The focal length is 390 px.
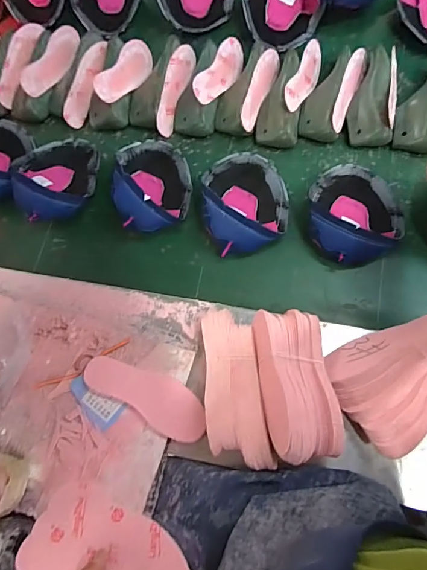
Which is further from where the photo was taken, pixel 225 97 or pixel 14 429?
pixel 225 97

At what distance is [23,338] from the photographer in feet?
2.06

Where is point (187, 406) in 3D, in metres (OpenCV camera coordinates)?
(-0.037, 0.183, 0.589)

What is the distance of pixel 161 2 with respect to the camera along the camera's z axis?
2.806ft

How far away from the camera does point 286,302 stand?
2.131 feet

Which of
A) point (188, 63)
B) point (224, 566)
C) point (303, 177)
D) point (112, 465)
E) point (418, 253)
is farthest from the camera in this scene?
point (188, 63)

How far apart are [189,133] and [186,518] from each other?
0.67 m

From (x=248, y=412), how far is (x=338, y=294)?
0.26m

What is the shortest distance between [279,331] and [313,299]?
13.2cm

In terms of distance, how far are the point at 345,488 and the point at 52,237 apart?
0.63m

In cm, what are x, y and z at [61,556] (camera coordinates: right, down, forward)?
(-16.6, 29.7, 43.4)

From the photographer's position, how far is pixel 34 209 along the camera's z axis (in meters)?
0.71

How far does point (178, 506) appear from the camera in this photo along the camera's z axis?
1.742 ft

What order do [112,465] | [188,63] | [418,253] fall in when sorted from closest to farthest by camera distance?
[112,465], [418,253], [188,63]

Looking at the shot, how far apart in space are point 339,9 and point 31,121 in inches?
27.26

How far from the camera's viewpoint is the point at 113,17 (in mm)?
876

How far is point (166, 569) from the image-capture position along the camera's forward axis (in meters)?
0.42

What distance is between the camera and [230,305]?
2.154 feet

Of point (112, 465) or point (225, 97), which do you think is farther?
point (225, 97)

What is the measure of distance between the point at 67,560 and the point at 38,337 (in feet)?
1.04

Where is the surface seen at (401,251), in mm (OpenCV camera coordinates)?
(324, -57, 657)

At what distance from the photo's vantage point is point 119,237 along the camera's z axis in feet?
2.39

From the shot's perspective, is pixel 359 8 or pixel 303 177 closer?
pixel 303 177
